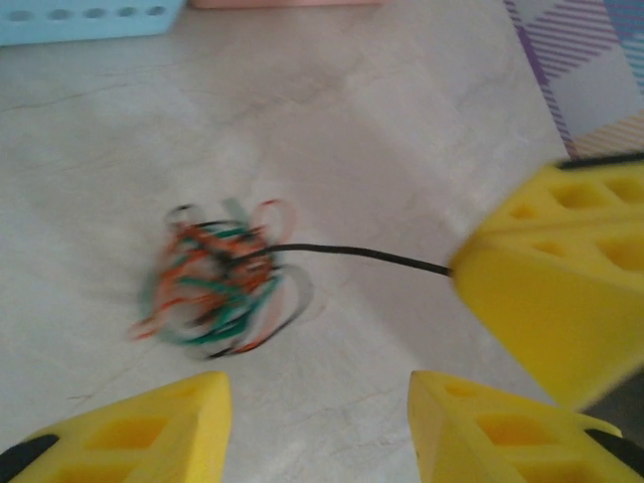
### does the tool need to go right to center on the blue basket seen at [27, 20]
No

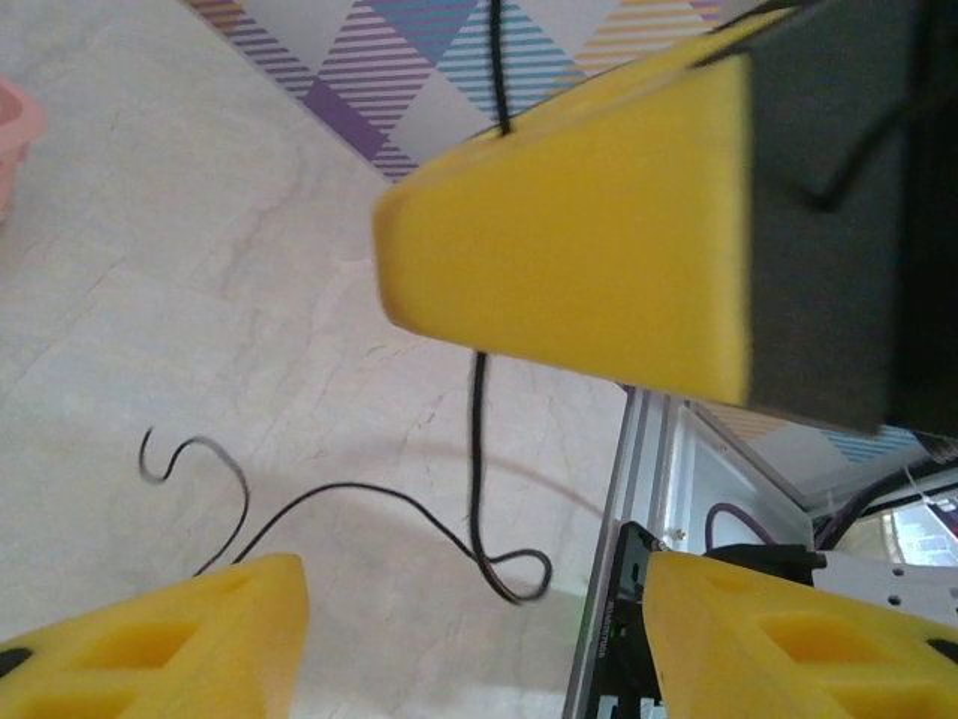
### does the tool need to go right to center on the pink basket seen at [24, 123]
No

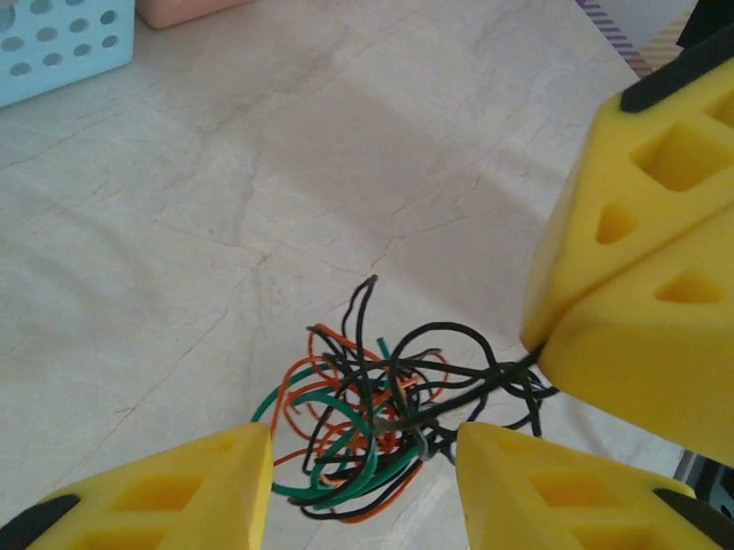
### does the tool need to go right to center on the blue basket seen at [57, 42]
No

